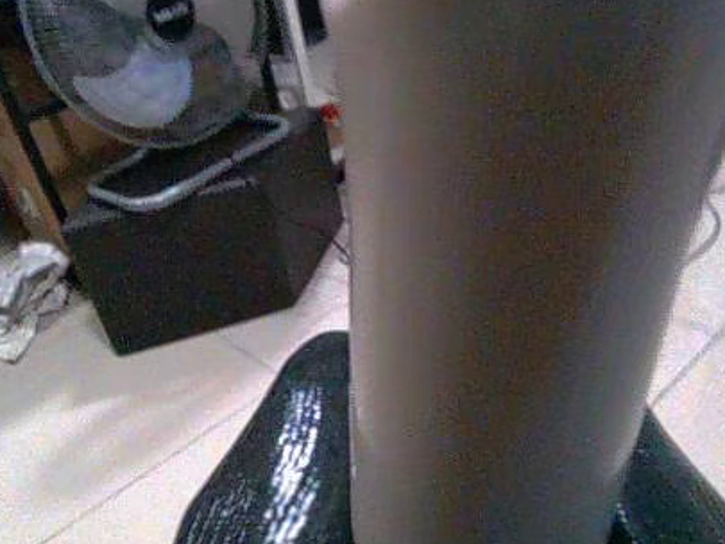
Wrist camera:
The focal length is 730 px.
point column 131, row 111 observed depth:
119.4cm
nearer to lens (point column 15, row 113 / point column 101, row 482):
point column 101, row 482
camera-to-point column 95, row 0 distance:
111.4cm
